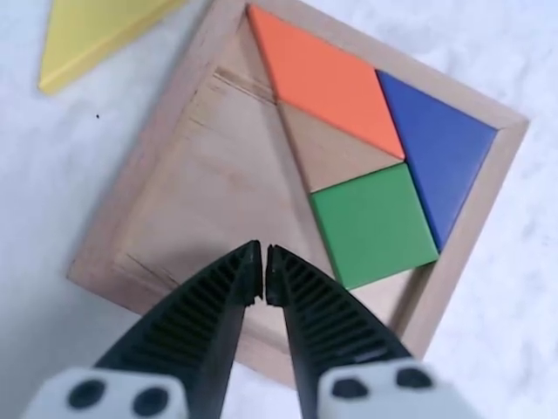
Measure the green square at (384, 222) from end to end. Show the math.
Physical size ≈ 3.5 cm
Edges: (325, 243), (422, 210)
Size in the image = √((422 - 325)² + (243 - 210)²) = 102 px
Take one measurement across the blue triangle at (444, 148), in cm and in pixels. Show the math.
Physical size ≈ 3.4 cm
Edges: (407, 161), (496, 130)
Size in the image = √((496 - 407)² + (161 - 130)²) = 94 px
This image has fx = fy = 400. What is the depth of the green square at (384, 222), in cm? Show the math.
Depth = focal length × physical size / size in the image = 400 × 3.5 / 102 = 13.7 cm
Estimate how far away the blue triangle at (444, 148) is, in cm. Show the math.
Depth = focal length × physical size / size in the image = 400 × 3.4 / 94 = 14.5 cm
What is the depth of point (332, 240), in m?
0.14
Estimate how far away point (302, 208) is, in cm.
14.1
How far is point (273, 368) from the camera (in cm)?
13.6
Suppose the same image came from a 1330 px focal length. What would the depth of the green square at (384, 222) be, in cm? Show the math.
Depth = focal length × physical size / size in the image = 1330 × 3.5 / 102 = 45.6 cm
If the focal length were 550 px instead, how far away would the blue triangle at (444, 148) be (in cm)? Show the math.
Depth = focal length × physical size / size in the image = 550 × 3.4 / 94 = 19.9 cm
